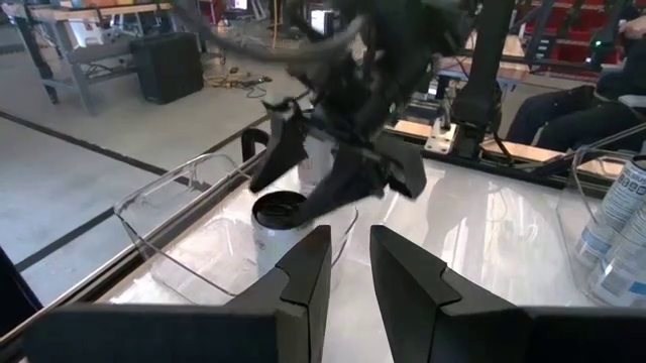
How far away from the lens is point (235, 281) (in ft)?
1.36

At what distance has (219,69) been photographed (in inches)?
168.33

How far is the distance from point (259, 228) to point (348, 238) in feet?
0.79

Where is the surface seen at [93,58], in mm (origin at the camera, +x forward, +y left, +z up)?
(3058, 2192, 1186)

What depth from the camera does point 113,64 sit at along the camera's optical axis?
346.6 cm

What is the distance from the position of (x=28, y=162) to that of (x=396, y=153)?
314.4 centimetres

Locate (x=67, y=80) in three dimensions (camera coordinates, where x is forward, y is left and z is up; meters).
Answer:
(3.236, 2.583, 1.043)

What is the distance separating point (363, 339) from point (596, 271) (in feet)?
0.99

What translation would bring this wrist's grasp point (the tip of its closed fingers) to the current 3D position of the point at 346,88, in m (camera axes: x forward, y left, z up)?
(0.158, -0.008, 0.098)

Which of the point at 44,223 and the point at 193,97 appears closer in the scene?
the point at 44,223

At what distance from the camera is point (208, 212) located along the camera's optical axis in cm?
52.8

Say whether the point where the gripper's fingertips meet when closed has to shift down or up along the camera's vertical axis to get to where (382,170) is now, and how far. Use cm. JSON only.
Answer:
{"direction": "up", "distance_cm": 3.0}

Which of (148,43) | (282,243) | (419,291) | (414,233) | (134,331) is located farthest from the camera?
(148,43)

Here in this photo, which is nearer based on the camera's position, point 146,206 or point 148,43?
point 146,206

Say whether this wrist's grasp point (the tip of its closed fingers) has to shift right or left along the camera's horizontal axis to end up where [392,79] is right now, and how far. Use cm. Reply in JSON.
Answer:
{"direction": "right", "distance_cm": 4.9}

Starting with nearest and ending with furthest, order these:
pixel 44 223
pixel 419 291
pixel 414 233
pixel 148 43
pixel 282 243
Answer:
pixel 419 291 → pixel 282 243 → pixel 414 233 → pixel 44 223 → pixel 148 43

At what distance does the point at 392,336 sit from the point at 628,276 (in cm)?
43.3

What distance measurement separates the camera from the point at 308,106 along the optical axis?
295 mm

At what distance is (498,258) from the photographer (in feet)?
1.51

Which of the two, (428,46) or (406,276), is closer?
(406,276)

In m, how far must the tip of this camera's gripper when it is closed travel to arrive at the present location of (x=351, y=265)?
0.35

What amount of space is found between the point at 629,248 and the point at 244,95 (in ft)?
12.15

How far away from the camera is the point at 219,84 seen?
3.88m

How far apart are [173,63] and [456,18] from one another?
363.2 cm

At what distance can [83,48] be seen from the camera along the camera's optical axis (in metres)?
2.98

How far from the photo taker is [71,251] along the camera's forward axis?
5.559 feet

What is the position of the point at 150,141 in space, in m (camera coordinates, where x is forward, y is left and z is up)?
(2.737, 1.466, 0.358)
